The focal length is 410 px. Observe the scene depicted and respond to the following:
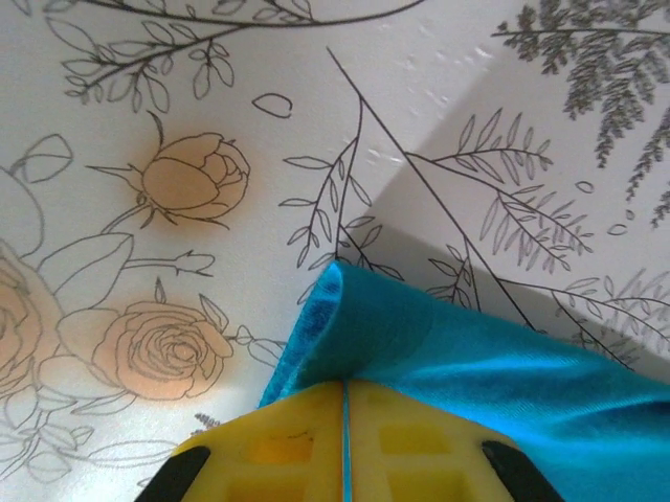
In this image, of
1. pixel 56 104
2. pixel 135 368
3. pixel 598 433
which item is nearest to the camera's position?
pixel 56 104

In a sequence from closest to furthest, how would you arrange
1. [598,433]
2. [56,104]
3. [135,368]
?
[56,104] → [135,368] → [598,433]

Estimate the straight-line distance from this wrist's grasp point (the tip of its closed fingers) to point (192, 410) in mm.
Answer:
37

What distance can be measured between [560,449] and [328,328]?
83mm

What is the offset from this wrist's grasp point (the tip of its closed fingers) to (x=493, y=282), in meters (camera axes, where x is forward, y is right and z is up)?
(0.005, 0.036, 0.027)

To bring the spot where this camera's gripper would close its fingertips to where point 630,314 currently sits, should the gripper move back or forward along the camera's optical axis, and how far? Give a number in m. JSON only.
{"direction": "forward", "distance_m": 0.018}

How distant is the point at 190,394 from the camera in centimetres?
9.4

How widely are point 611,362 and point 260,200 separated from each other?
10.7 cm

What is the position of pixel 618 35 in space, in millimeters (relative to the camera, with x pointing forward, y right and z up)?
(80, 55, 43)

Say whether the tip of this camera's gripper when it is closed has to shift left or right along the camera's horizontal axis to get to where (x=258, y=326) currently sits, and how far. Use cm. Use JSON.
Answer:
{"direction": "left", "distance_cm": 2.0}

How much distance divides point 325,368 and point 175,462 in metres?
0.034

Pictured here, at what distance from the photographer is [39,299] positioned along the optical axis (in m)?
0.079

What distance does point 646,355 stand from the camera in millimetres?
120

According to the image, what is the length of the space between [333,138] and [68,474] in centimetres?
10.0

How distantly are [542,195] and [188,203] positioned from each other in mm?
76

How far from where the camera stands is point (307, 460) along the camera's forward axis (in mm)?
62

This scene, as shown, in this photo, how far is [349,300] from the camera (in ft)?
0.274

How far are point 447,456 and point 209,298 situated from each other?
0.178 ft

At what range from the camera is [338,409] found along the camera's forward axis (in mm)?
76

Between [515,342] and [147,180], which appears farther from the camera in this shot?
[515,342]

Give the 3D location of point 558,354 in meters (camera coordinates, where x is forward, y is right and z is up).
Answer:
(0.102, 0.056, -0.026)

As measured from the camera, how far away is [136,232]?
77 millimetres

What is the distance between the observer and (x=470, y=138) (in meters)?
0.083

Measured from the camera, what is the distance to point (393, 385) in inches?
3.70

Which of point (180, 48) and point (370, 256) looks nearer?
point (180, 48)

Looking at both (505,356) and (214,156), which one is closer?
(214,156)

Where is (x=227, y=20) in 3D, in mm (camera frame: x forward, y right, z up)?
(67, -18, 38)
